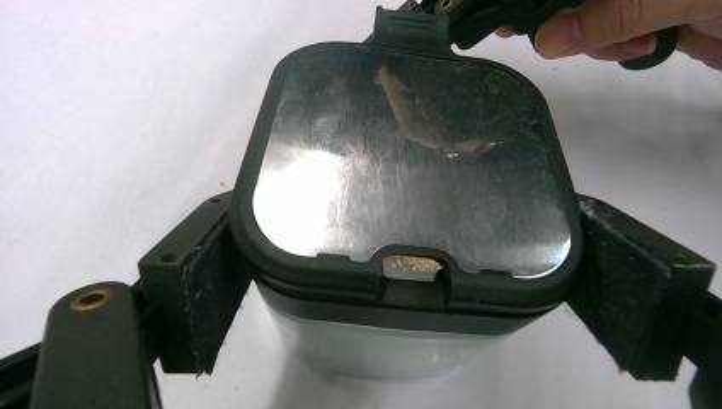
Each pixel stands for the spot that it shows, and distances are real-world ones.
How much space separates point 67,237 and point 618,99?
31.6 cm

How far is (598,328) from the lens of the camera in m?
0.079

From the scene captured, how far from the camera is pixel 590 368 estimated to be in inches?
5.80

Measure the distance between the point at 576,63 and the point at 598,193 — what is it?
11.0 centimetres

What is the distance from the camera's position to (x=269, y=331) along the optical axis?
14.7 cm

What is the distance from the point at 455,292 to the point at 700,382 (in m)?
0.044

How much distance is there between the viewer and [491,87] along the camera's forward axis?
94 mm

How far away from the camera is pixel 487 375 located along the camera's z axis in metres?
0.144

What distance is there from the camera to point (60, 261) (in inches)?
6.14

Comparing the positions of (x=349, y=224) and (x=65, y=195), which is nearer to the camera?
(x=349, y=224)

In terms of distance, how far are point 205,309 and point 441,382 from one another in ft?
0.339

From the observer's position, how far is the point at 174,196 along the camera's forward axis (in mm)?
177

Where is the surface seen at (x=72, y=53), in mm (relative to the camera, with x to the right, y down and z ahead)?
(-179, -94, 228)

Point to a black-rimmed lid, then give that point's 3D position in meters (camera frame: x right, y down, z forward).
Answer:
(409,171), at (0.010, -0.007, 0.079)

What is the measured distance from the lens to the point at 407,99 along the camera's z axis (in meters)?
0.089

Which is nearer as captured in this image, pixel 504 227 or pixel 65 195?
pixel 504 227

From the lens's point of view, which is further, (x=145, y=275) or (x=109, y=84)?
(x=109, y=84)

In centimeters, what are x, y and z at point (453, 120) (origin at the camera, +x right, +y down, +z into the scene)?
(2.2, -2.0, 8.7)
